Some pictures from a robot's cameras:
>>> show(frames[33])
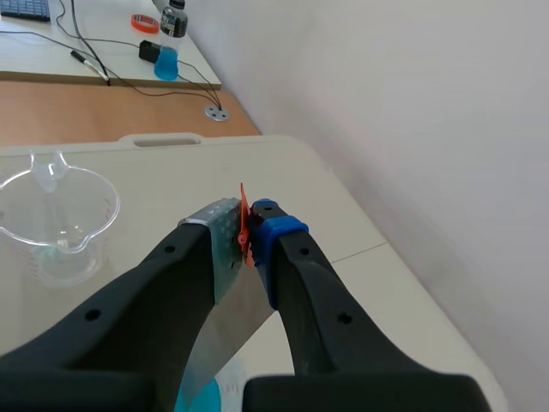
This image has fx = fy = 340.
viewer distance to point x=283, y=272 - 9.4 centimetres
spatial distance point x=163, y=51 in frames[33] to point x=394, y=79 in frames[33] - 66.9 centimetres
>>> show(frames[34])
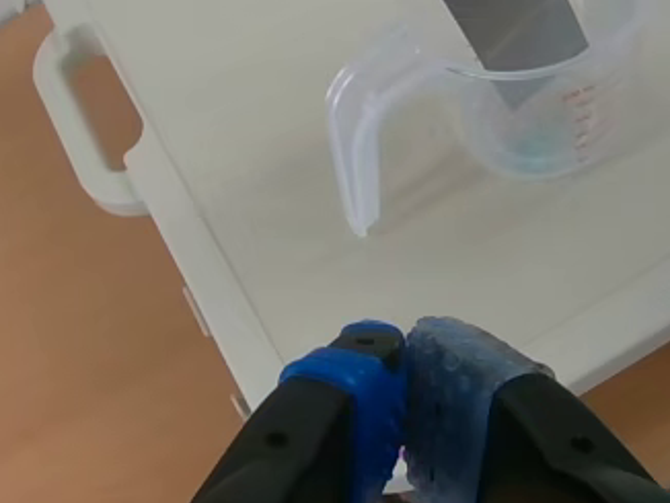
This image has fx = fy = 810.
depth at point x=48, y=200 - 70.3 centimetres
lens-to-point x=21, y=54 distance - 79.7 centimetres
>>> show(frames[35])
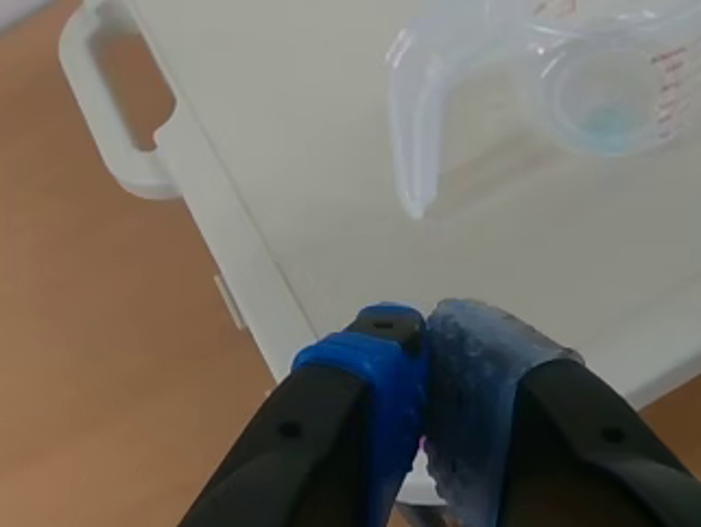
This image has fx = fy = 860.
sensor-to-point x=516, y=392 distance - 10.1 centimetres
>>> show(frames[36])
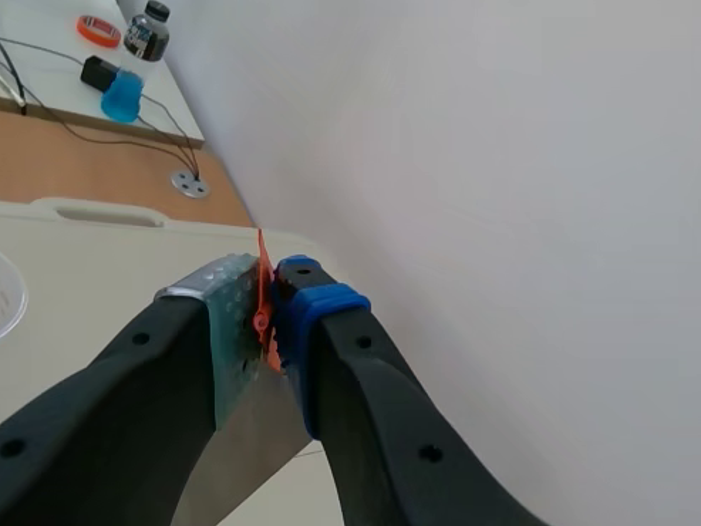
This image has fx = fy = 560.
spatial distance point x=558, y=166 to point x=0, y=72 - 89.5 centimetres
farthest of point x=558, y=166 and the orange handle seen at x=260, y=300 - point x=558, y=166
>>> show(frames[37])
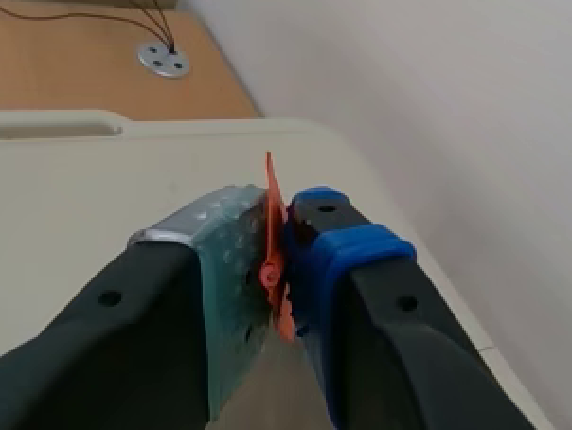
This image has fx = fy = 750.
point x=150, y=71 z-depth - 101.3 centimetres
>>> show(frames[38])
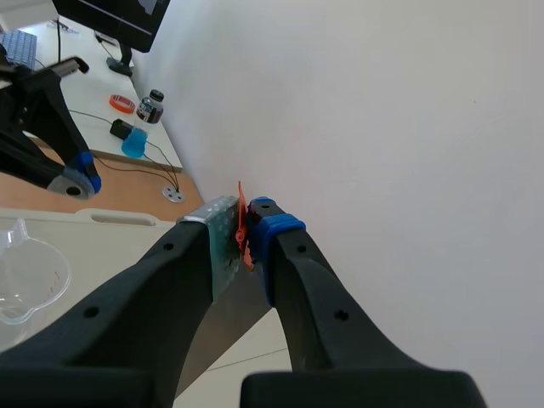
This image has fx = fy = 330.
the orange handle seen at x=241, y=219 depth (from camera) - 12.8 centimetres
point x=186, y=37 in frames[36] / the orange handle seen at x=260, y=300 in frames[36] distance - 127.4 centimetres
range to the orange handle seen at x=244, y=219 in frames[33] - 12.9 centimetres
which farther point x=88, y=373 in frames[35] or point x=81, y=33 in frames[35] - point x=88, y=373 in frames[35]
